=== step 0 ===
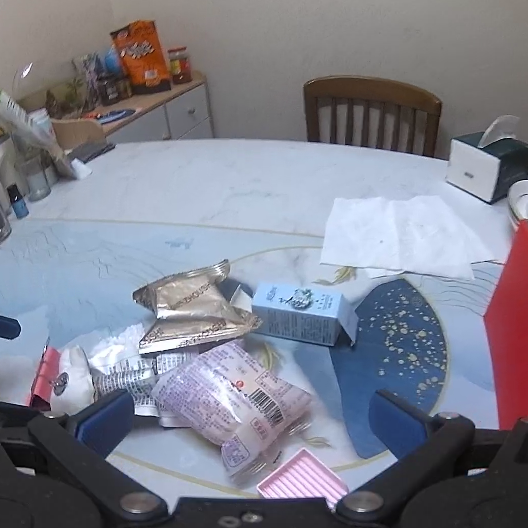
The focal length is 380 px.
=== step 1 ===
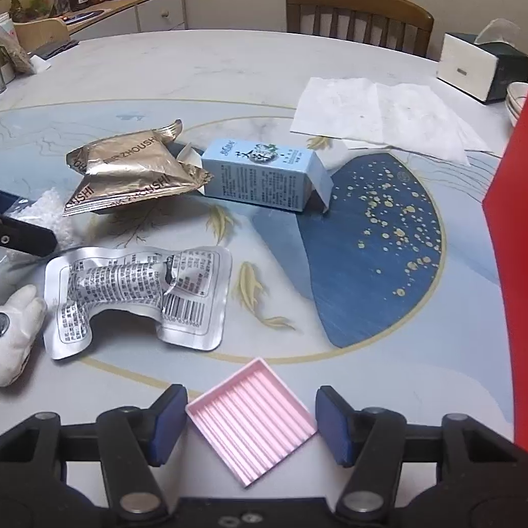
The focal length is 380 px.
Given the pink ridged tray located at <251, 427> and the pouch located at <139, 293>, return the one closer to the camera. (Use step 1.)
That would be the pink ridged tray.
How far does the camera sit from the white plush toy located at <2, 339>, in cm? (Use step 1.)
Roughly 16.6 centimeters.
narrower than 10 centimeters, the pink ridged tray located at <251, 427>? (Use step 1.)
yep
